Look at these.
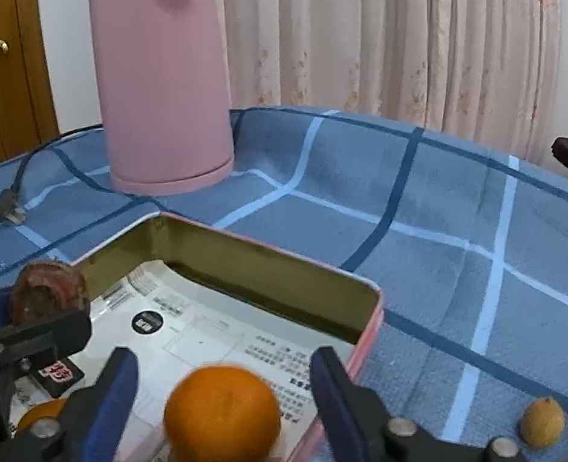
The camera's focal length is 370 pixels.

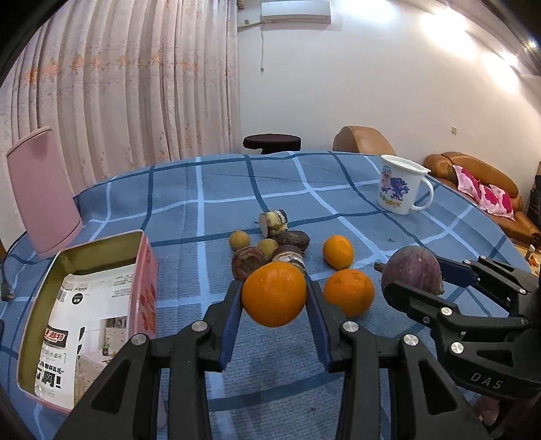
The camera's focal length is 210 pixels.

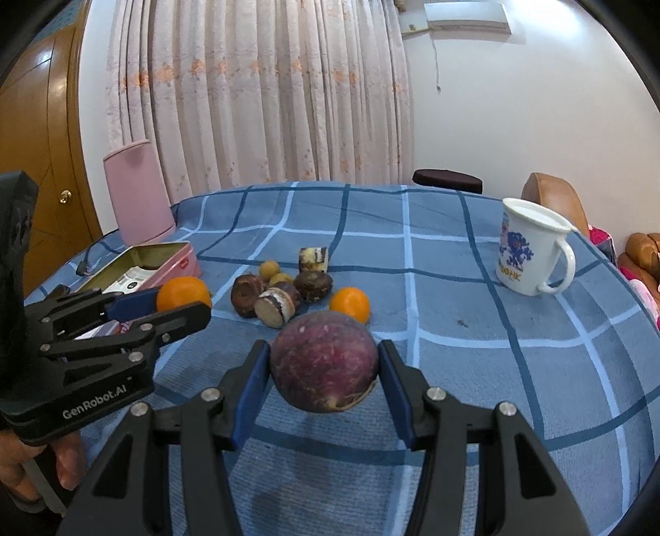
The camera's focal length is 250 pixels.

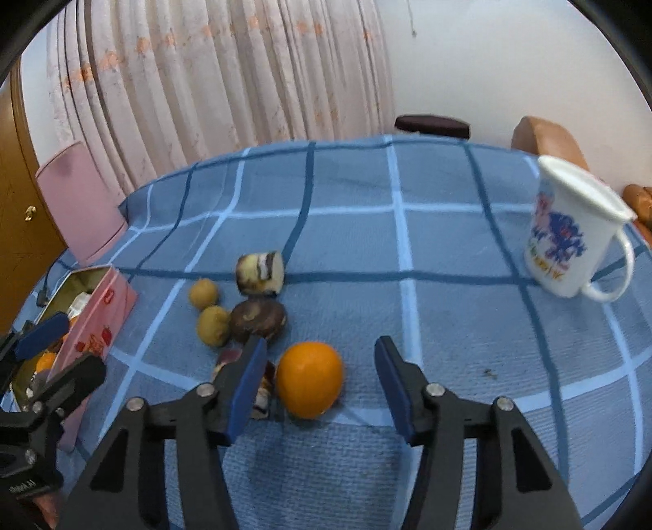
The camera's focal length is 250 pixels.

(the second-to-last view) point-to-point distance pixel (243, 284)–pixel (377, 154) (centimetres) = 208.4
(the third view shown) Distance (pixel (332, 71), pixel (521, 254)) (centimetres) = 174.6
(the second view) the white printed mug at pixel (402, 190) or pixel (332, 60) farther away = pixel (332, 60)
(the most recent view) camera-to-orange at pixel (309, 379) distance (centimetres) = 11.2
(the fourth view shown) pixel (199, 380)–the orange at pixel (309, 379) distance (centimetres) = 8.6
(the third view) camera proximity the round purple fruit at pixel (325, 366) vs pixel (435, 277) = round purple fruit at pixel (325, 366)
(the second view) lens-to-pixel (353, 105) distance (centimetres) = 200.2
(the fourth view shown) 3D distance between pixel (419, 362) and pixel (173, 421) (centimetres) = 12.4
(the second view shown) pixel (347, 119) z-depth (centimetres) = 213.0
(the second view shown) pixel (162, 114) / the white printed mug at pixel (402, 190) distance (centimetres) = 142.5
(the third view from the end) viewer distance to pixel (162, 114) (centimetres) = 107.8
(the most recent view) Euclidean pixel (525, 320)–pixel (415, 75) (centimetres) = 248.7
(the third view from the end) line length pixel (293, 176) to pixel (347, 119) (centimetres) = 228.9
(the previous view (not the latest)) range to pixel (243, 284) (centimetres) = 23.7
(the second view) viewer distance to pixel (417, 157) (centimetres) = 210.5
